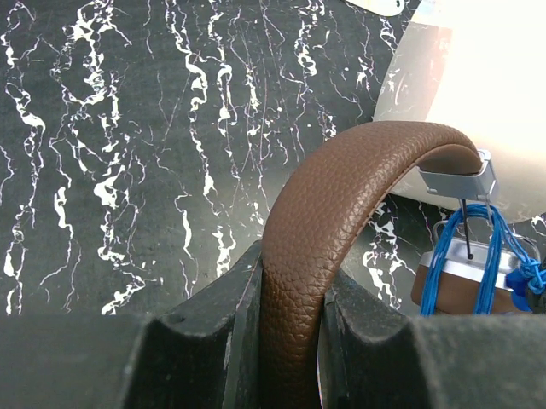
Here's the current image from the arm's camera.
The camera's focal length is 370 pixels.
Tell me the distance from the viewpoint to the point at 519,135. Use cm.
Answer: about 30.3 cm
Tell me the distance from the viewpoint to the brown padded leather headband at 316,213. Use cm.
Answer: about 10.1 cm
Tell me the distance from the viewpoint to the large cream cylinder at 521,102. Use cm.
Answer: about 29.4 cm
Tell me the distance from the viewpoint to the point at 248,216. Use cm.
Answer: about 48.0 cm
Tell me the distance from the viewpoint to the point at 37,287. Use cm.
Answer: about 42.6 cm
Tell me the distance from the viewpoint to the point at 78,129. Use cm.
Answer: about 49.5 cm
